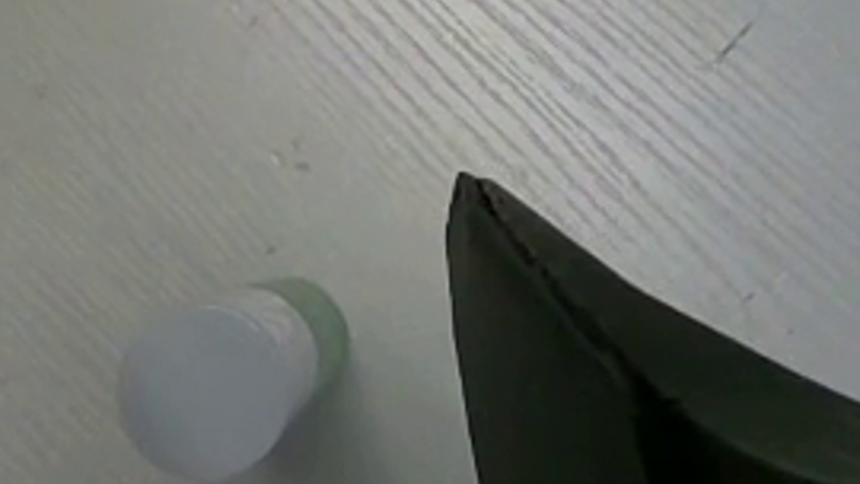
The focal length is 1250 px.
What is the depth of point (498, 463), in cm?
12.6
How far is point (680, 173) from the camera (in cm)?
31.5
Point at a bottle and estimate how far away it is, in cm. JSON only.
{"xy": [221, 377], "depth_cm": 21.1}
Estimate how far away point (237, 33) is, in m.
0.338
